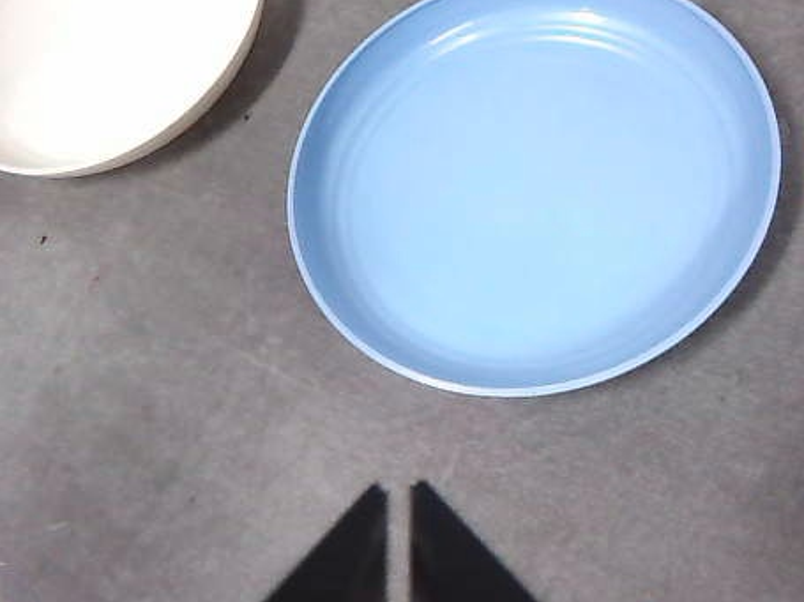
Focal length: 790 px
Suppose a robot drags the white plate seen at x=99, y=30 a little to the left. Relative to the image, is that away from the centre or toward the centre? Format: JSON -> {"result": "away from the centre"}
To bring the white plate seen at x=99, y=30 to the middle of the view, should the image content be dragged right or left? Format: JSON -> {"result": "right"}
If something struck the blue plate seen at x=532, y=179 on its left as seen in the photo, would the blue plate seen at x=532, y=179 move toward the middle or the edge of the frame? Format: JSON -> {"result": "the edge"}
